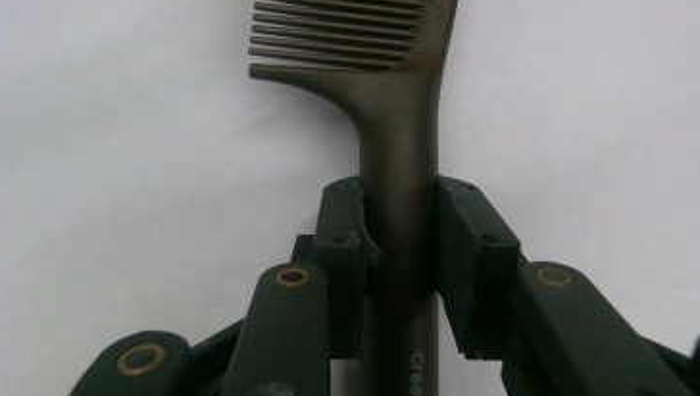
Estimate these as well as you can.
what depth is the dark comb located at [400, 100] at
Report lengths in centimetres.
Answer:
That's 8.6 cm.
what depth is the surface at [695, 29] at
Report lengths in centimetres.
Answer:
That's 12.9 cm.
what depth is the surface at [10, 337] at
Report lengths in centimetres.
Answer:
That's 10.1 cm.
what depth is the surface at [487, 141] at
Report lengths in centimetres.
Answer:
That's 11.8 cm.
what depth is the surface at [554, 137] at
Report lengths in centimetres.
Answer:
That's 12.1 cm.
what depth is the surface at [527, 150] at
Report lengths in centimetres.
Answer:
That's 12.0 cm.
